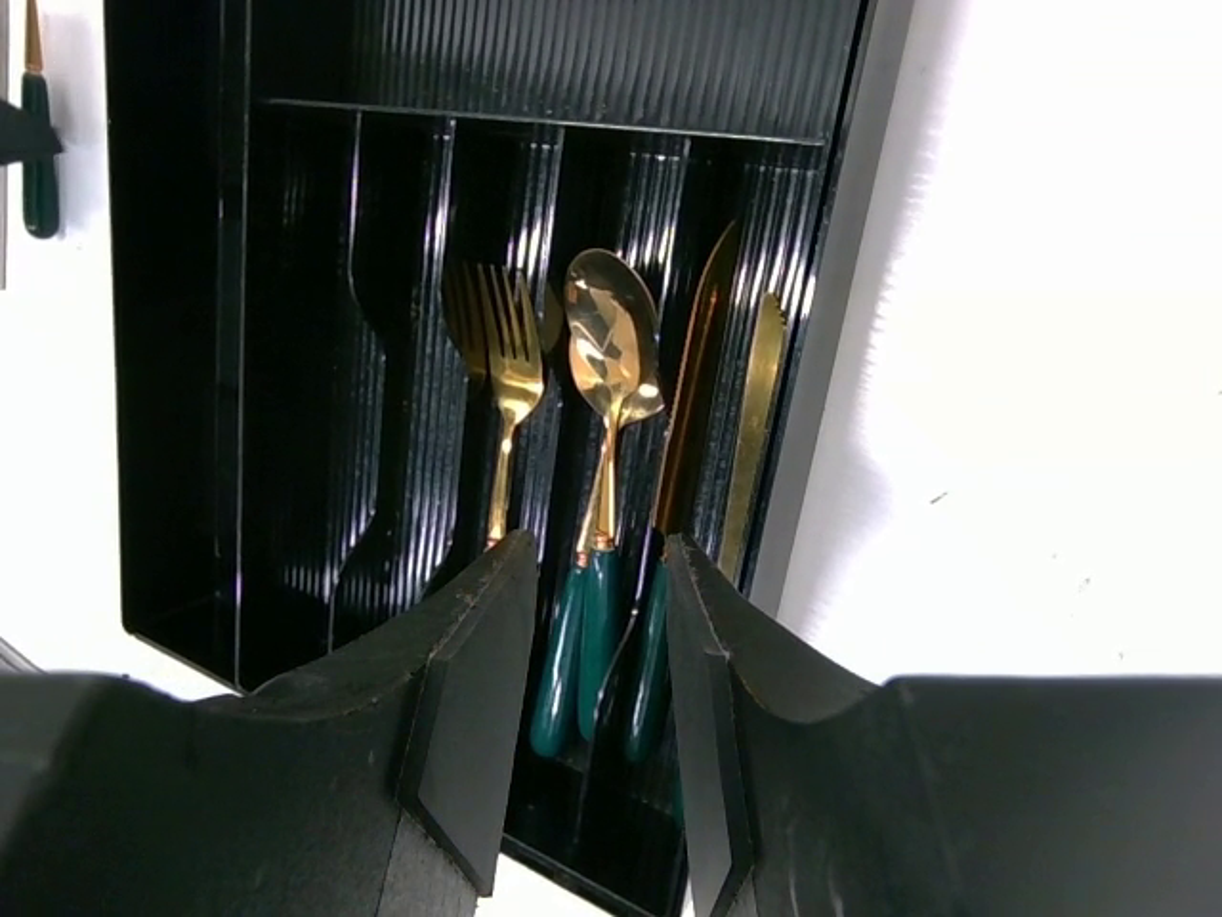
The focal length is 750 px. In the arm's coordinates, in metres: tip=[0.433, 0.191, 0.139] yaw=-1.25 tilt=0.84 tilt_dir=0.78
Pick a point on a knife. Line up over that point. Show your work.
Knife: at (697, 367)
Where the gripper would land: (759, 470)
Error right in the image ~ -0.021 m
Error up in the image ~ 0.032 m
Image right, in the arm's axes = (cos(yaw), sin(yaw)) = (cos(-1.25), sin(-1.25)) = (0.315, -0.949)
Image up, in the arm's axes = (-sin(yaw), cos(yaw)) = (0.949, 0.315)
Move = error right * image right + error up * image up = -0.021 * (0.315, -0.949) + 0.032 * (0.949, 0.315) = (0.024, 0.030) m
Goal = tip + move = (0.433, 0.191) + (0.024, 0.030) = (0.457, 0.221) m
Distance to move = sqrt(0.024**2 + 0.030**2) = 0.038 m
Lined up already (within 0.02 m)? 0.038 >= 0.02, so no
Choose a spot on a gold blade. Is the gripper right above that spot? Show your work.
Gold blade: at (770, 323)
Where the gripper would land: (759, 470)
Error right in the image ~ 0.002 m
Error up in the image ~ 0.047 m
Image right, in the arm's axes = (cos(yaw), sin(yaw)) = (cos(-1.25), sin(-1.25)) = (0.315, -0.949)
Image up, in the arm's axes = (-sin(yaw), cos(yaw)) = (0.949, 0.315)
Move = error right * image right + error up * image up = 0.002 * (0.315, -0.949) + 0.047 * (0.949, 0.315) = (0.045, 0.013) m
Goal = tip + move = (0.433, 0.191) + (0.045, 0.013) = (0.478, 0.204) m
Distance to move = sqrt(0.045**2 + 0.013**2) = 0.047 m
Lined up (within 0.02 m)? 0.047 >= 0.02, so no
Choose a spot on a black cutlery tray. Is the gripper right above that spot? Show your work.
Black cutlery tray: at (312, 153)
Where the gripper would land: (759, 470)
Error right in the image ~ -0.173 m
Error up in the image ~ 0.113 m
Image right, in the arm's axes = (cos(yaw), sin(yaw)) = (cos(-1.25), sin(-1.25)) = (0.315, -0.949)
Image up, in the arm's axes = (-sin(yaw), cos(yaw)) = (0.949, 0.315)
Move = error right * image right + error up * image up = -0.173 * (0.315, -0.949) + 0.113 * (0.949, 0.315) = (0.053, 0.200) m
Goal = tip + move = (0.433, 0.191) + (0.053, 0.200) = (0.486, 0.391) m
Distance to move = sqrt(0.053**2 + 0.200**2) = 0.207 m
Lined up (within 0.02 m)? 0.207 >= 0.02, so no
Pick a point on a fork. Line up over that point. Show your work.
Fork: at (510, 333)
Where the gripper would land: (759, 470)
Error right in the image ~ -0.092 m
Error up in the image ~ 0.044 m
Image right, in the arm's axes = (cos(yaw), sin(yaw)) = (cos(-1.25), sin(-1.25)) = (0.315, -0.949)
Image up, in the arm's axes = (-sin(yaw), cos(yaw)) = (0.949, 0.315)
Move = error right * image right + error up * image up = -0.092 * (0.315, -0.949) + 0.044 * (0.949, 0.315) = (0.013, 0.101) m
Goal = tip + move = (0.433, 0.191) + (0.013, 0.101) = (0.446, 0.292) m
Distance to move = sqrt(0.013**2 + 0.101**2) = 0.102 m
Lined up already (within 0.02 m)? 0.102 >= 0.02, so no
